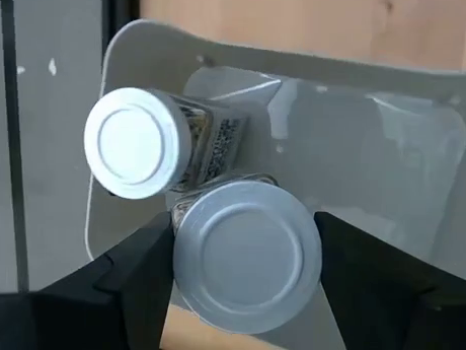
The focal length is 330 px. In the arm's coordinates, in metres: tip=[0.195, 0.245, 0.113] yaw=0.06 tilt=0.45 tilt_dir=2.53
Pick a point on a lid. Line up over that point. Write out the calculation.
Lid: at (248, 242)
Going straight down, the gripper lands at: (248, 228)
Offset right in the image: about 0.005 m
Offset up in the image: about 0.002 m
Image right, in the arm's axes = (cos(yaw), sin(yaw)) = (cos(0.06), sin(0.06)) = (0.998, 0.060)
Image up, in the arm's axes = (-sin(yaw), cos(yaw)) = (-0.060, 0.998)
Move = offset right * image right + offset up * image up = 0.005 * (0.998, 0.060) + 0.002 * (-0.060, 0.998) = (0.005, 0.002) m
New position = tip + move = (0.195, 0.245) + (0.005, 0.002) = (0.200, 0.247) m
Length of the move = sqrt(0.005^2 + 0.002^2) = 0.005 m
Lined up to begin with (within 0.02 m)? 0.005 < 0.02, so yes
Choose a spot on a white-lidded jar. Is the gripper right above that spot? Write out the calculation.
White-lidded jar: at (162, 137)
Going straight down, the gripper lands at: (248, 228)
Offset right in the image: about -0.034 m
Offset up in the image: about 0.030 m
Image right, in the arm's axes = (cos(yaw), sin(yaw)) = (cos(0.06), sin(0.06)) = (0.998, 0.060)
Image up, in the arm's axes = (-sin(yaw), cos(yaw)) = (-0.060, 0.998)
Move = offset right * image right + offset up * image up = -0.034 * (0.998, 0.060) + 0.030 * (-0.060, 0.998) = (-0.036, 0.028) m
New position = tip + move = (0.195, 0.245) + (-0.036, 0.028) = (0.159, 0.273) m
Length of the move = sqrt((-0.036)^2 + 0.028^2) = 0.046 m
Lined up (within 0.02 m)? 0.046 >= 0.02, so no
